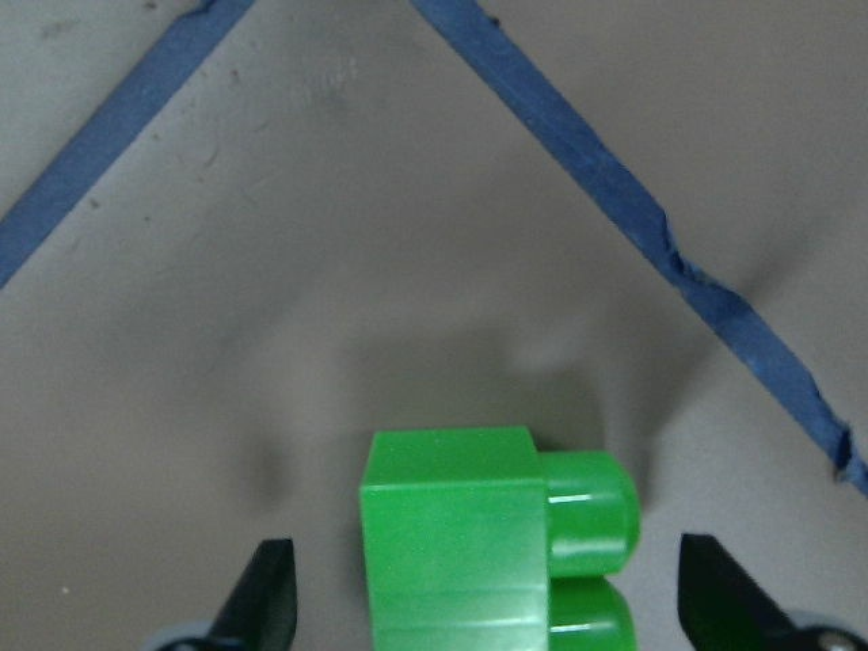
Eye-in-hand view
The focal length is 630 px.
finger-to-green block gap (cm) = 4
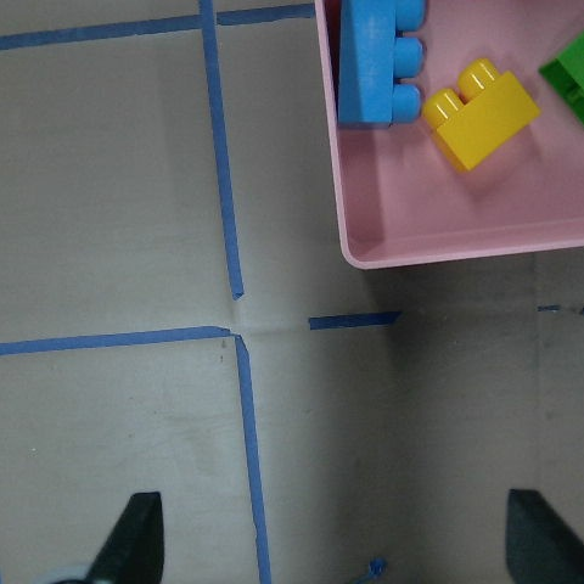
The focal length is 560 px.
finger-to-blue block located at (376,57) gap (cm) = 32
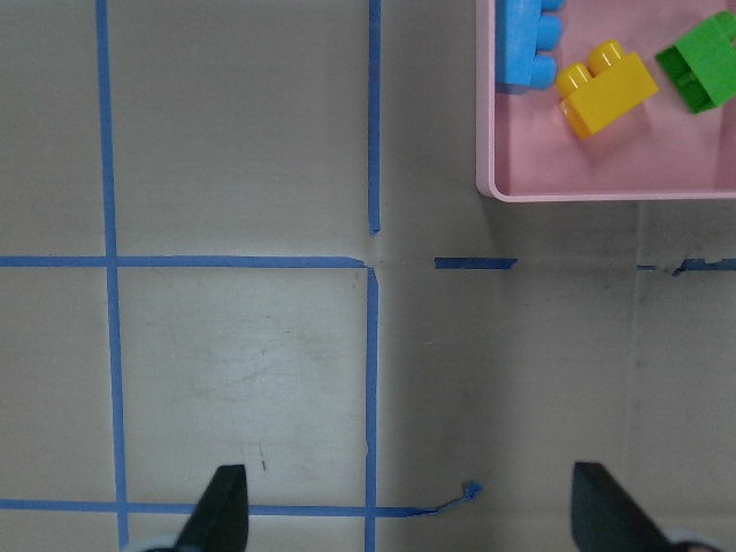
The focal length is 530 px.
finger-to-blue block located at (527,31) gap (cm) = 38
